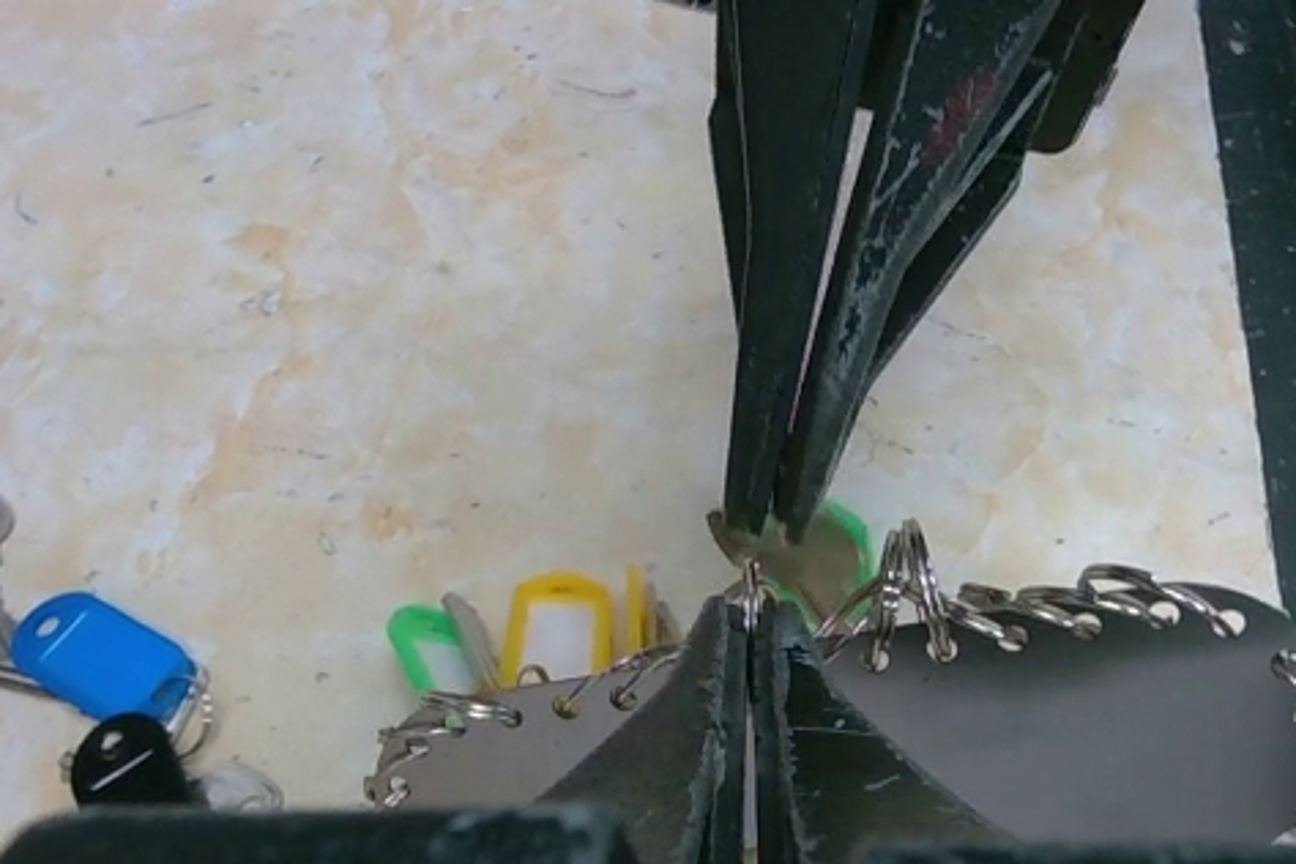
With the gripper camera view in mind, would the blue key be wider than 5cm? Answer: no
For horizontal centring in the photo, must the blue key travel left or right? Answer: right
